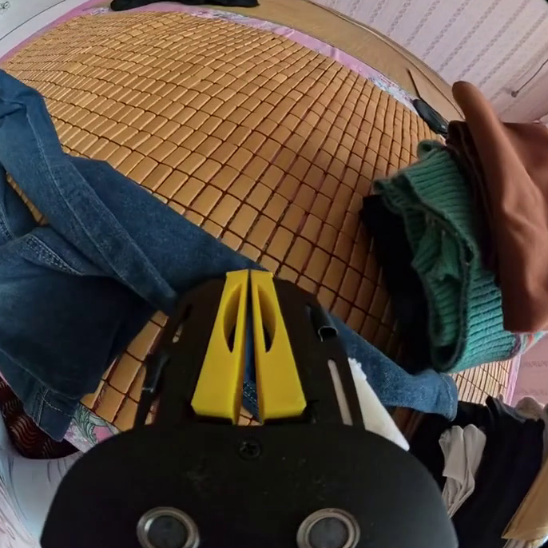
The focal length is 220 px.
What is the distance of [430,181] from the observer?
0.589 feet

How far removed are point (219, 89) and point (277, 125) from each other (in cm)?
12.4

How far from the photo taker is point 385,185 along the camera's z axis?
0.240 meters

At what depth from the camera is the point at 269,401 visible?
0.198 ft

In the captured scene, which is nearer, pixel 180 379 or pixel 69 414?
pixel 180 379

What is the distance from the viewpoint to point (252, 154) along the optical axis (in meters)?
0.274

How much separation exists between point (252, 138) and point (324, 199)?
13.1 cm

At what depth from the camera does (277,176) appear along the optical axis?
27.4cm

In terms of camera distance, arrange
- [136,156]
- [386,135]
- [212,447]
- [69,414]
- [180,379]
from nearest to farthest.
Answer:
[212,447], [180,379], [69,414], [136,156], [386,135]

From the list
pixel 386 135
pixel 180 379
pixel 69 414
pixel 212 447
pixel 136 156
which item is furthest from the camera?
pixel 386 135

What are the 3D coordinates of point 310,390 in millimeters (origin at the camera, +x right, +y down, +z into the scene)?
(12, 35, 64)

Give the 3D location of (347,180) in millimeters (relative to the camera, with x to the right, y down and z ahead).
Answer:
(110, -136, 305)

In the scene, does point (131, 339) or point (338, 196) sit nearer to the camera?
point (131, 339)

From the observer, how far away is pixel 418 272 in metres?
0.199

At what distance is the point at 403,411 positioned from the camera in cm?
24.0

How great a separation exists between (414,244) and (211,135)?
0.289 meters

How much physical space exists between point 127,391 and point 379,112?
0.645m

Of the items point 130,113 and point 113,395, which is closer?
point 113,395

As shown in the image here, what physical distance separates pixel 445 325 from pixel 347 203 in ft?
0.647

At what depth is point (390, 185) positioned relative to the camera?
23.1 cm

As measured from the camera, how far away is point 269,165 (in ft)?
0.907

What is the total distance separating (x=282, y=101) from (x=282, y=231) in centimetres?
24.7

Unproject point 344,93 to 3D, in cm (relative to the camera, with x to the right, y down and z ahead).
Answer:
(16.0, -38.2, 37.9)
